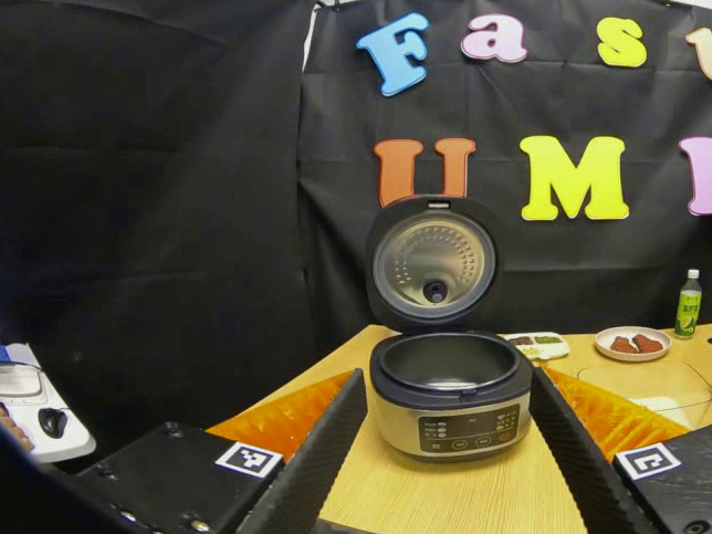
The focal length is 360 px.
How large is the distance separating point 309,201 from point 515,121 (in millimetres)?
747

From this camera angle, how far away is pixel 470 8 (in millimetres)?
897

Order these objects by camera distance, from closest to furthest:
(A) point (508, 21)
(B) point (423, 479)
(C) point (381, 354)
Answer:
(B) point (423, 479)
(C) point (381, 354)
(A) point (508, 21)

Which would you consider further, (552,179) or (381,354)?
(552,179)

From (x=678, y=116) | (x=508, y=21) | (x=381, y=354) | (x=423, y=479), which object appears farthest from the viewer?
(x=508, y=21)

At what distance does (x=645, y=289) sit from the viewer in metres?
0.819

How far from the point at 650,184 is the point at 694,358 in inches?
25.47

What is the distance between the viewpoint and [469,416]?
0.365 metres

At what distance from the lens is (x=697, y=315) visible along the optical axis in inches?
22.83

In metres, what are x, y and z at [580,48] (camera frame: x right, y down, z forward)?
(0.697, -0.827, 0.771)

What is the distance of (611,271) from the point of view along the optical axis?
2.813 feet

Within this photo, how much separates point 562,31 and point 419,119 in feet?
2.093

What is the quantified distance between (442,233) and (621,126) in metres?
0.858

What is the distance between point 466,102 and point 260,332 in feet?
3.503

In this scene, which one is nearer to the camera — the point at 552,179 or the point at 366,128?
the point at 552,179

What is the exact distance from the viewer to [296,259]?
46.76 inches

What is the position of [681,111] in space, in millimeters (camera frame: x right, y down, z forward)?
(1022, -559, 659)

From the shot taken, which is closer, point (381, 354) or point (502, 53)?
point (381, 354)

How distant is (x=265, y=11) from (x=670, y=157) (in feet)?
4.951

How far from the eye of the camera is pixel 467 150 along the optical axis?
0.999 m

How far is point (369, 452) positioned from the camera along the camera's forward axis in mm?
453

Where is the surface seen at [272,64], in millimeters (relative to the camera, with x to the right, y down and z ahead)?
(-342, -744, 1003)

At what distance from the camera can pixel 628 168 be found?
2.624ft
